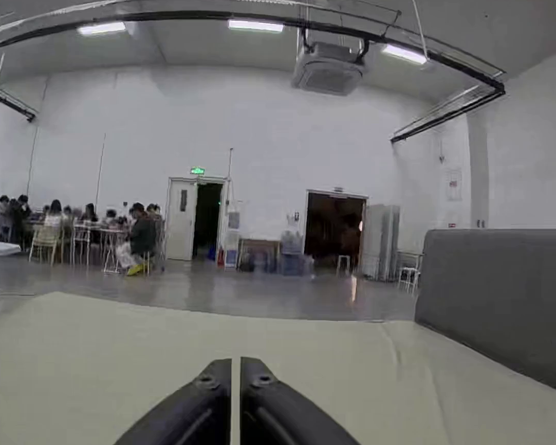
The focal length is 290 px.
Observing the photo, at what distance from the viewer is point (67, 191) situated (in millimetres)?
6407

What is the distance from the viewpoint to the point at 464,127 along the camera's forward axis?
271.02 inches

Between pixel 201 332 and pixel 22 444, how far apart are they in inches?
31.99

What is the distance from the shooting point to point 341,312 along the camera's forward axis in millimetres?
3805

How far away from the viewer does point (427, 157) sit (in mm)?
7952

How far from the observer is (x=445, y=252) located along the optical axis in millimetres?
1300

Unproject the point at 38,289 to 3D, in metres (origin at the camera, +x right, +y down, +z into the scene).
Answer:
(-2.822, 0.791, 2.612)

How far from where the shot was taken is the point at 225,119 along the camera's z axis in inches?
282.65

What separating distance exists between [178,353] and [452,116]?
21.870ft

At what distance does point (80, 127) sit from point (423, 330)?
339.79 inches

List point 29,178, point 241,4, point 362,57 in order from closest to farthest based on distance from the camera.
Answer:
point 362,57 → point 241,4 → point 29,178

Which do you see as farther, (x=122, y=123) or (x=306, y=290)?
(x=122, y=123)

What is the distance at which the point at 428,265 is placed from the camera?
142.2cm

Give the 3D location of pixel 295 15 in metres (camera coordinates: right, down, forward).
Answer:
(0.491, -4.104, 4.927)

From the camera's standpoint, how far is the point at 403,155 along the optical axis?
7.852 meters

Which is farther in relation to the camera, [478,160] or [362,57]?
[478,160]

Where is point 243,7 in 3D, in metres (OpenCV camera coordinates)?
(-0.506, -4.235, 4.758)

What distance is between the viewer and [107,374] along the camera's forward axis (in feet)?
1.993

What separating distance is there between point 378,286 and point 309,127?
4332 mm

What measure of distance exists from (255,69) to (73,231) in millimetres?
6133

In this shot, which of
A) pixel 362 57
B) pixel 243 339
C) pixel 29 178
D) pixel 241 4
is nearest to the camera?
pixel 243 339

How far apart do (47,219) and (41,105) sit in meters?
5.134
